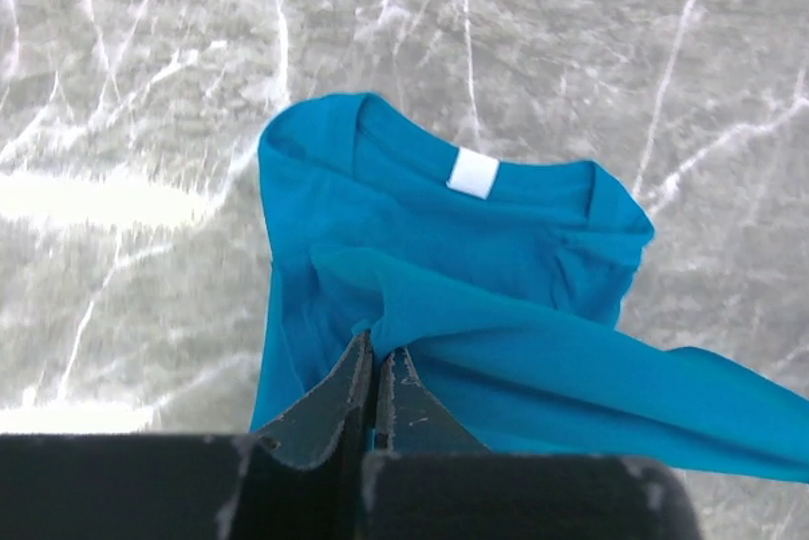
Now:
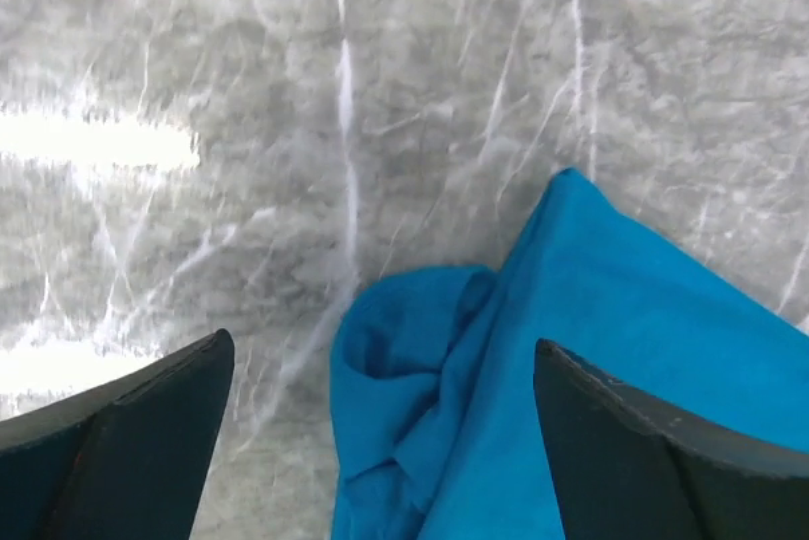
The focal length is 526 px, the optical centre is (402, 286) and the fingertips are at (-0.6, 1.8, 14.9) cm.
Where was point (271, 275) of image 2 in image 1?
[223, 91]
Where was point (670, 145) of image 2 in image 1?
[528, 26]
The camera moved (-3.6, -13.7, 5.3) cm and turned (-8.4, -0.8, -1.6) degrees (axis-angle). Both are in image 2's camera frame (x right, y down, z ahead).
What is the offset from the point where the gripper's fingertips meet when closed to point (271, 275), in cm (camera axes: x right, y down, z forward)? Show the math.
Same point in image 1: (223, 91)
Lens distortion: small
With the camera's turn undone = (223, 91) rotated by (8.4, 0.8, 1.6) degrees = (226, -7)
Disparity in y = -7 - 275 = -282 px
Pixels from centre = -7 - 286 = -293 px
Depth = (focal length * move down - pixels from centre * move ahead) / disparity = (526 * (-13.7) - (-293) * 5.3) / (-282) = (-7206.2 - (-1552.9)) / (-282) = -5653.3 / (-282) = 20.0 cm
Right of the camera = (x - centre x) * depth / focal length = (271 - 402) * 20.0 / 526 = -5.0 cm
Down from the camera = (y - centre y) * depth / focal length = (275 - 286) * 20.0 / 526 = -0.4 cm
From the fingertips = (right, down, depth) - fingertips = (-5.0, -0.4, 20.0) - (-0.6, 1.8, 14.9) = (-4.4, -2.2, 5.1) cm
Is that point where the fingertips would close? no
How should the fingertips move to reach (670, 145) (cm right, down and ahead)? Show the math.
Same point in image 1: (528, 26)
Lens distortion: small
With the camera's turn undone = (528, 26) rotated by (8.4, 0.8, 1.6) degrees = (557, -75)
Disparity in y = -75 - 145 = -220 px
Pixels from centre = -75 - 286 = -361 px
Depth = (focal length * move down - pixels from centre * move ahead) / disparity = (526 * (-13.7) - (-361) * 5.3) / (-220) = (-7206.2 - (-1913.3)) / (-220) = -5292.9 / (-220) = 24.1 cm
Right of the camera = (x - centre x) * depth / focal length = (670 - 402) * 24.1 / 526 = 12.3 cm
Down from the camera = (y - centre y) * depth / focal length = (145 - 286) * 24.1 / 526 = -6.5 cm
From the fingertips = (right, down, depth) - fingertips = (12.3, -6.5, 24.1) - (-0.6, 1.8, 14.9) = (12.9, -8.3, 9.2) cm
Is that point where the fingertips would close? no
